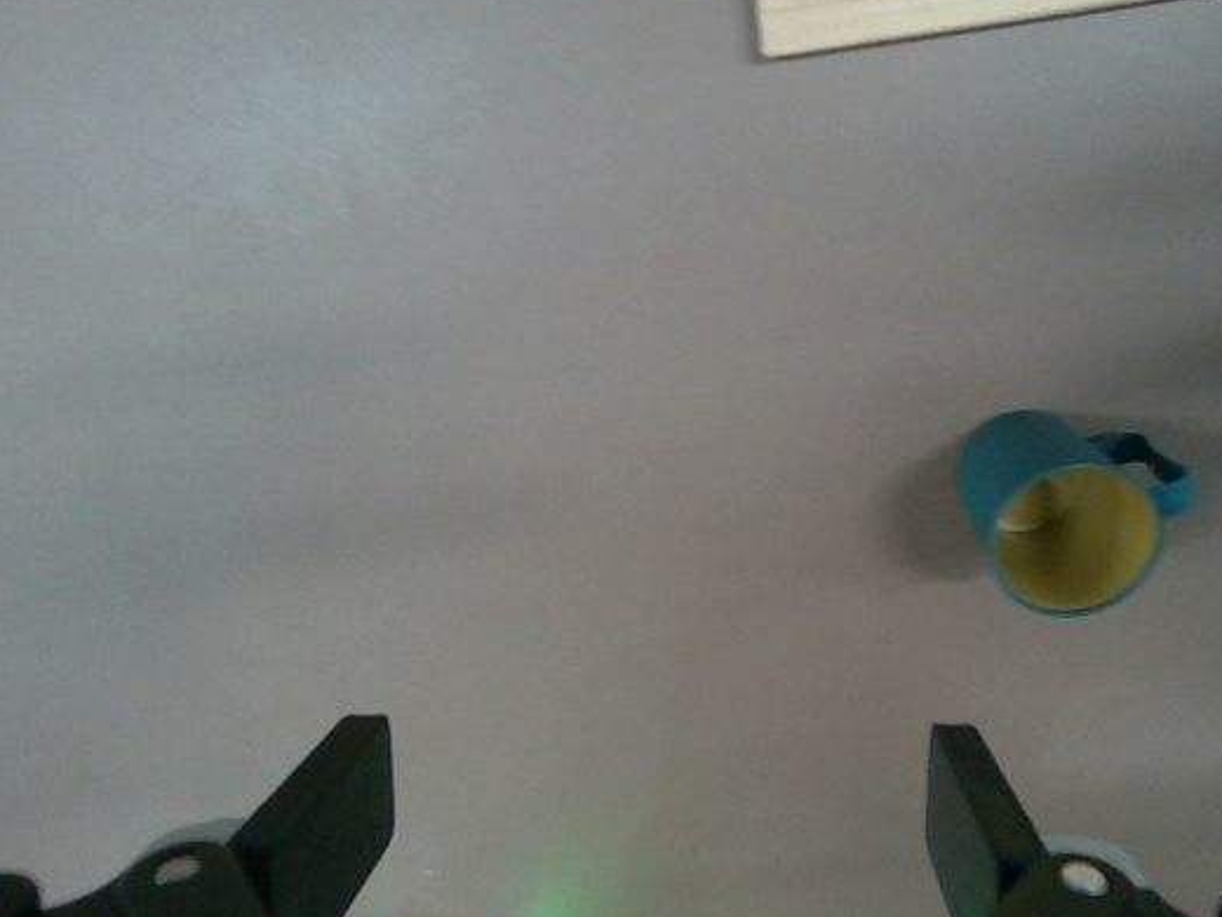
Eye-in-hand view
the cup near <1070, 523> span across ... 5 inches
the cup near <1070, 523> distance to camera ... 20 inches
